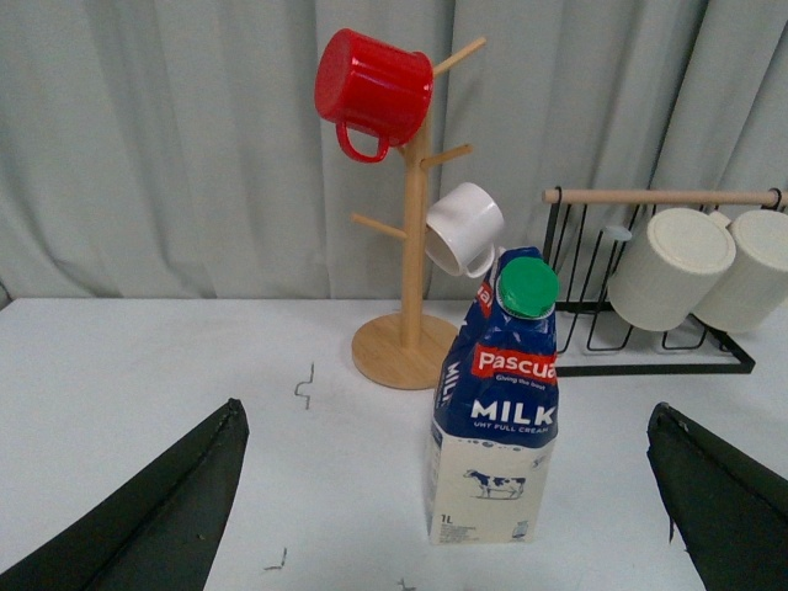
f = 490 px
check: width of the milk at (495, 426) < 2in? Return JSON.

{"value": false}

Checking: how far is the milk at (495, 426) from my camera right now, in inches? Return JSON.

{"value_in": 10.7}

